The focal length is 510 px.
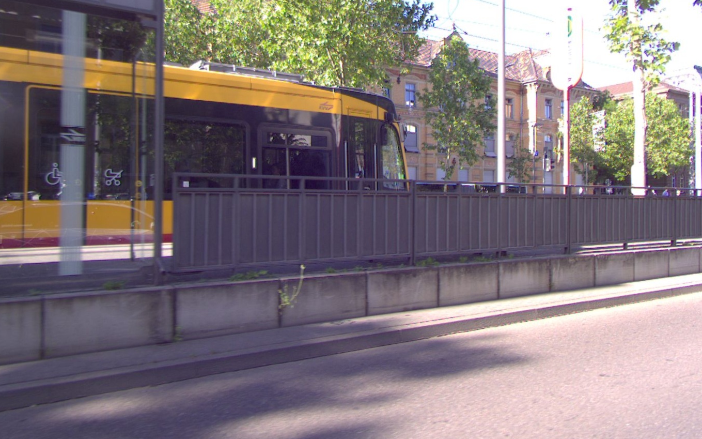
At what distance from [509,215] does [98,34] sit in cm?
552

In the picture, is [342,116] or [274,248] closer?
[274,248]

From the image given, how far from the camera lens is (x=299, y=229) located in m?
5.16

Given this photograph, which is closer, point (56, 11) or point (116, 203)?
point (56, 11)

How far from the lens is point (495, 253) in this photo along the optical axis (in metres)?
6.51

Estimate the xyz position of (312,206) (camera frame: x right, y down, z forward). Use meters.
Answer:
(-0.41, -0.13, 5.25)

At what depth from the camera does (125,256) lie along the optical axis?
5.02 m

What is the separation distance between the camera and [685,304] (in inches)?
260

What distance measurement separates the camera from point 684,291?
24.0ft

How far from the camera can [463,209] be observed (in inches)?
253

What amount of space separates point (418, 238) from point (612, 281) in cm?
336

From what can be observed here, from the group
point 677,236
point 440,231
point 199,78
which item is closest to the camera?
point 440,231

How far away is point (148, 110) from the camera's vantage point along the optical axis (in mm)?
4487

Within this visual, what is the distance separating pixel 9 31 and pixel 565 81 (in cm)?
739

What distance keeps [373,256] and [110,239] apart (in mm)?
3316

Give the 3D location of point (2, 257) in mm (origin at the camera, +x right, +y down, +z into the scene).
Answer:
(-3243, 333, 4659)

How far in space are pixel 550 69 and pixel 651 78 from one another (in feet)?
11.6

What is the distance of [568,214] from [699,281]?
2599mm

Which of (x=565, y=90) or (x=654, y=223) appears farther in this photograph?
(x=654, y=223)

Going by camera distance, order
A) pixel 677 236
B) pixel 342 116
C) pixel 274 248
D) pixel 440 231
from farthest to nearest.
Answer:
pixel 342 116, pixel 677 236, pixel 440 231, pixel 274 248

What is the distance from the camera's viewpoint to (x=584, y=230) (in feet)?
25.4

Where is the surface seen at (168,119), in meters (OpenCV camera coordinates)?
(-3.69, -1.95, 10.06)

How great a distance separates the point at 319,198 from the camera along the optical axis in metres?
5.29
